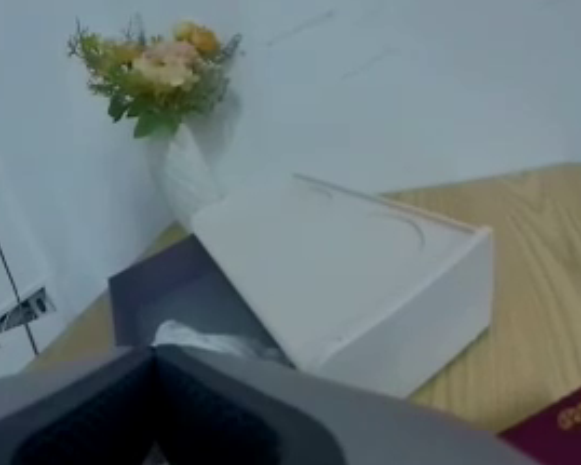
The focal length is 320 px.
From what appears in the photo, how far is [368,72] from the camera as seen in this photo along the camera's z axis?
37.5cm

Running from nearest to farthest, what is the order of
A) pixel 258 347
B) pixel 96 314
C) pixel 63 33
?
pixel 258 347
pixel 96 314
pixel 63 33

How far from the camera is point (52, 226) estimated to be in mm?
651

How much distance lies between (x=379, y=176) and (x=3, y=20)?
2.596ft

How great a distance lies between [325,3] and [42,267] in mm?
824

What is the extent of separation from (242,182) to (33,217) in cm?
60.9

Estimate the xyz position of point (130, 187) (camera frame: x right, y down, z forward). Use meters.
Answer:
(-0.284, -0.080, 0.539)

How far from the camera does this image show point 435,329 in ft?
0.666

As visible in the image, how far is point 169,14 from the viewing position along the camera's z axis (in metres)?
0.378

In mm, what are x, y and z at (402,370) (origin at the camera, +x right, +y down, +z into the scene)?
(69, 80, 200)

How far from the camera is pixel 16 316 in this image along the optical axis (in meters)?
0.578

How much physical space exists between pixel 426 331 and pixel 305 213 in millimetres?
149

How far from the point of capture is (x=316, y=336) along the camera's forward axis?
0.185m

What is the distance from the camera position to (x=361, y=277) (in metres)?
0.217

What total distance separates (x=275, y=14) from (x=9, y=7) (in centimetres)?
58.0

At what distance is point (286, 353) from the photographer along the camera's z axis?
0.608ft

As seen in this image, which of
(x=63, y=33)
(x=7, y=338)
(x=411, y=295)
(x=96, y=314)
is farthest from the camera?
(x=7, y=338)

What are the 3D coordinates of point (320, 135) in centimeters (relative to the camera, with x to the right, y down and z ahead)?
(4.3, -12.2, 42.6)

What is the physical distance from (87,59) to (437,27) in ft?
1.289

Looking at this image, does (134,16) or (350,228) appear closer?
(350,228)

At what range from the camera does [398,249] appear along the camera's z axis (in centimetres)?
23.1

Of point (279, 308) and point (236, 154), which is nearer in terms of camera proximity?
point (279, 308)
